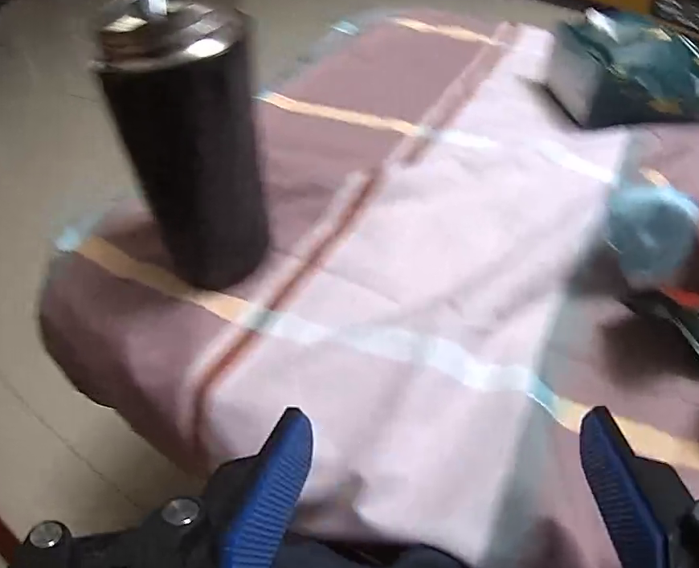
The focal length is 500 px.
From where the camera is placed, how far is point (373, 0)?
1917 mm

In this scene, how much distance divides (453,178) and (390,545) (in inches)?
8.96

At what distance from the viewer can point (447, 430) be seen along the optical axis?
0.205 m

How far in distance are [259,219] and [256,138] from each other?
0.046m

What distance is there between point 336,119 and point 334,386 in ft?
0.771

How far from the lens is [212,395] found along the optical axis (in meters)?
0.227

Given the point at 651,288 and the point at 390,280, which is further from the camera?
the point at 390,280

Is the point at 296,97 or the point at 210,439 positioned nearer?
the point at 210,439

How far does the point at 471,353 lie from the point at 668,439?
0.109 meters

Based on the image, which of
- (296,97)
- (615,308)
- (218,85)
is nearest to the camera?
(218,85)

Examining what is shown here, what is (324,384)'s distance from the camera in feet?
0.736

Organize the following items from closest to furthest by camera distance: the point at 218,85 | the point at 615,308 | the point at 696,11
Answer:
the point at 218,85, the point at 615,308, the point at 696,11

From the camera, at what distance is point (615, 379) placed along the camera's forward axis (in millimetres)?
220

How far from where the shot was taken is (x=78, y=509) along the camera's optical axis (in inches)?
25.26

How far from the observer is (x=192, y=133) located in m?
0.197

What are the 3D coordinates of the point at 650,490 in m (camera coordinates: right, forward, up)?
(0.053, 0.072, -0.038)

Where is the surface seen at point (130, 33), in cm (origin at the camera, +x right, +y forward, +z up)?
(-8.9, 16.0, 9.5)

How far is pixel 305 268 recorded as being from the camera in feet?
0.913

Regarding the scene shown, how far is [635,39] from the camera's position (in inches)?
13.09

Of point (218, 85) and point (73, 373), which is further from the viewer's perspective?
point (73, 373)

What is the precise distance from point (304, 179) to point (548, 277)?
0.167 metres

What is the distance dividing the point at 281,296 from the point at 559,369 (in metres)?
0.150

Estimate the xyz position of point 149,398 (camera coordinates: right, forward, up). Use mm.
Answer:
(-106, 238, -58)
